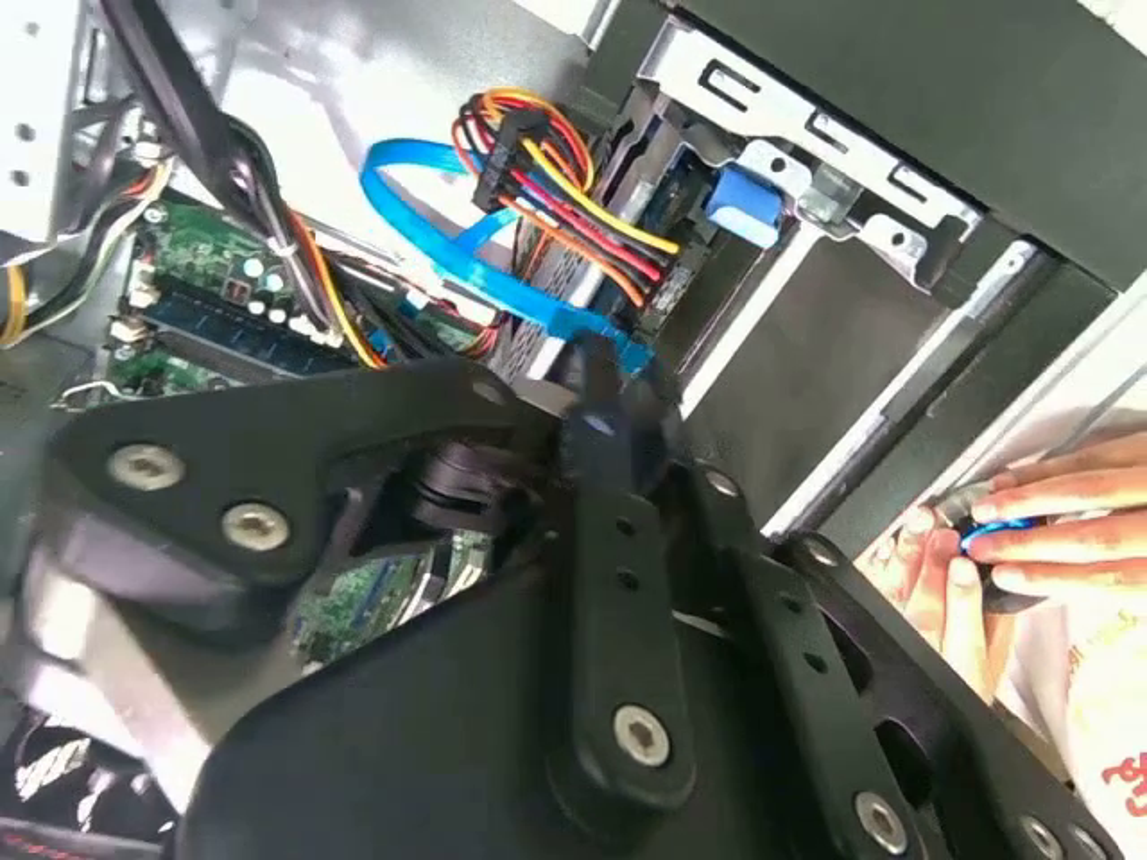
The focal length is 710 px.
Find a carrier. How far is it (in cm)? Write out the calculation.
Location: (739, 201)
Endpoints: (713, 188), (781, 222)
Apparent size = sqrt((781 - 713)**2 + (222 - 188)**2) = 76 px
True size ~ 1.8 cm
Depth = focal length * true size / apparent size = 710 * 1.8 / 76 = 16.8 cm
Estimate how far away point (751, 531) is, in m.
0.116
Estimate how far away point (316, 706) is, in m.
0.062
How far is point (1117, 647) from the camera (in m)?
0.492
